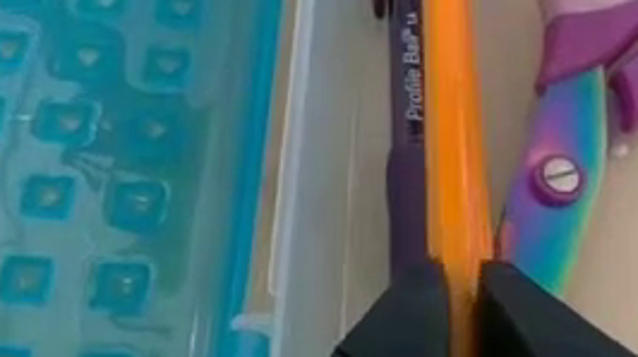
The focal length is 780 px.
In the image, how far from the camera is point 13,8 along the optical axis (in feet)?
0.613

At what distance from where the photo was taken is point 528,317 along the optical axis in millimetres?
82

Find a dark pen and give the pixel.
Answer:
(404, 41)

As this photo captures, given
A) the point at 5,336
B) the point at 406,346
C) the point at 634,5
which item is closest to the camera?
the point at 406,346

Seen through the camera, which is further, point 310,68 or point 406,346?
point 310,68

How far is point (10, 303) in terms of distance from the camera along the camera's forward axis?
150 mm

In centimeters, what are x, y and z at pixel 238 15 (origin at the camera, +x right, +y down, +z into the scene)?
(-1.8, -3.8, 18.4)

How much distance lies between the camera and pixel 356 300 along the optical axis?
5.78 inches

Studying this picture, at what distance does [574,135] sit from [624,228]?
2.2cm

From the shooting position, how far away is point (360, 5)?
0.185 m

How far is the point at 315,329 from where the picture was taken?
144 mm

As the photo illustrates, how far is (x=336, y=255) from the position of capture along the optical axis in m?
0.152

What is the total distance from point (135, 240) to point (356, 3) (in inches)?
3.00

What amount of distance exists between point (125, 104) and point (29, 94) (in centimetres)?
2.1

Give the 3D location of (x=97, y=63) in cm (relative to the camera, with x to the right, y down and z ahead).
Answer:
(-4.9, -2.6, 17.8)

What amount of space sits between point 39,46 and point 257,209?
6.7 centimetres

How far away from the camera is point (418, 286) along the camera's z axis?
0.093 m

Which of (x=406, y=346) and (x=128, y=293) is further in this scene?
(x=128, y=293)
